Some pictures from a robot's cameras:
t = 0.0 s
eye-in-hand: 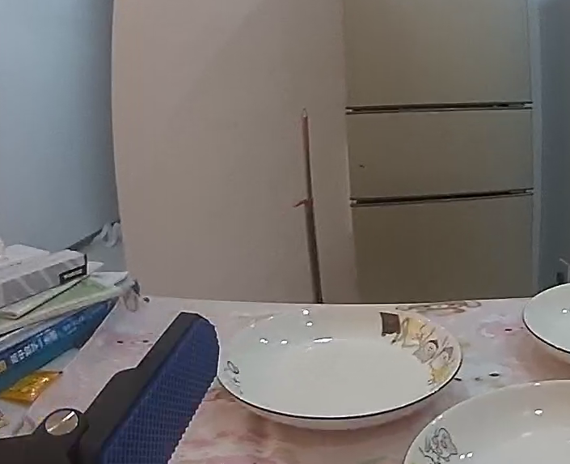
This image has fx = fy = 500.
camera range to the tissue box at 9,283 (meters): 0.5
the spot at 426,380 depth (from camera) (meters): 0.4
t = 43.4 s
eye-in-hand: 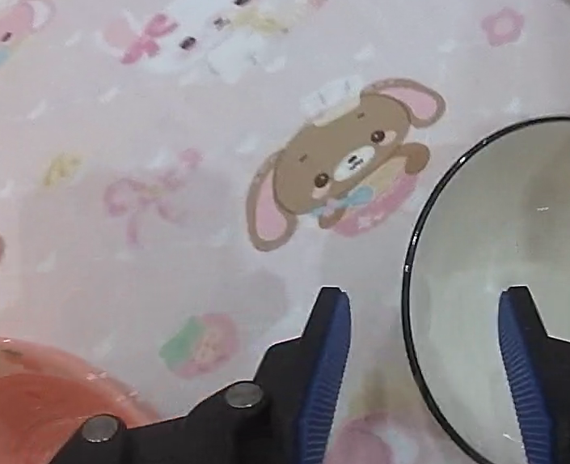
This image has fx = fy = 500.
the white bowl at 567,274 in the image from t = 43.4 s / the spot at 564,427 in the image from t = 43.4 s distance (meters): 0.1
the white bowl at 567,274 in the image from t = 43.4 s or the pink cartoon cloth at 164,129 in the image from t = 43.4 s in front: white bowl
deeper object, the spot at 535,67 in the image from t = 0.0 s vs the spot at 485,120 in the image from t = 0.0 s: spot at 535,67 in the image from t = 0.0 s
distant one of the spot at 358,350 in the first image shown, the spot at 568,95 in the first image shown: spot at 568,95 in the first image shown
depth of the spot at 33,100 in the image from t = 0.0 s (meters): 3.0
